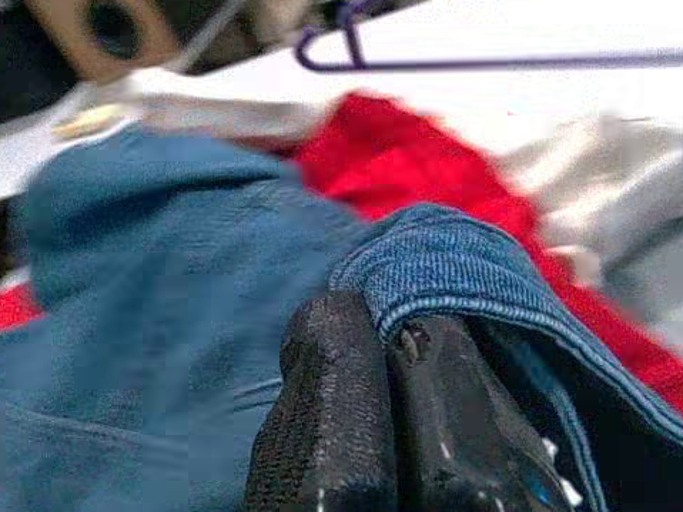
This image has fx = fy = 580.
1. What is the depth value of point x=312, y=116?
0.374 m.
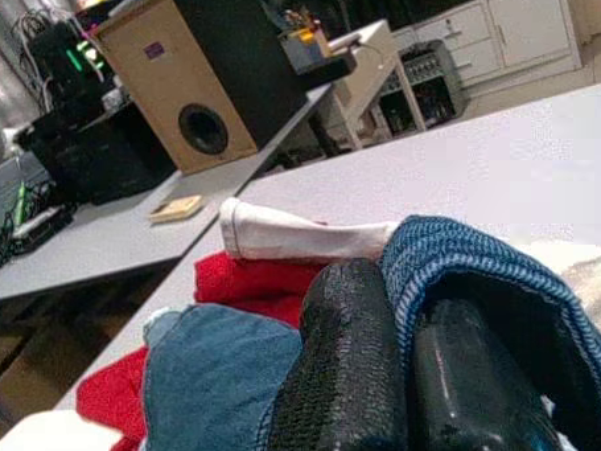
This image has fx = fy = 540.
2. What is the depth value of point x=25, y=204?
1.357 m.
